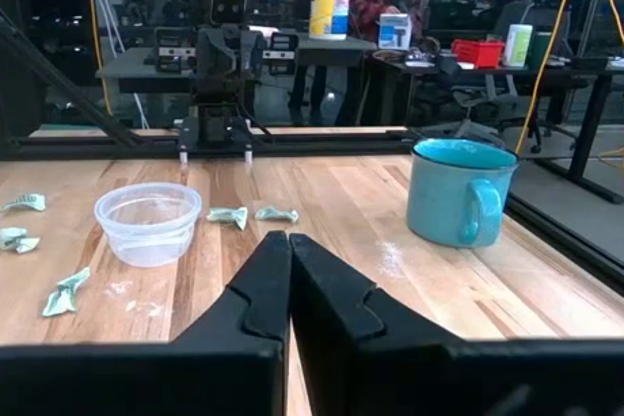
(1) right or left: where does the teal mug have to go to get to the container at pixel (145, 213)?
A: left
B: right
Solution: A
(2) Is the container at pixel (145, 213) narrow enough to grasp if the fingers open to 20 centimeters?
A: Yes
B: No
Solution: A
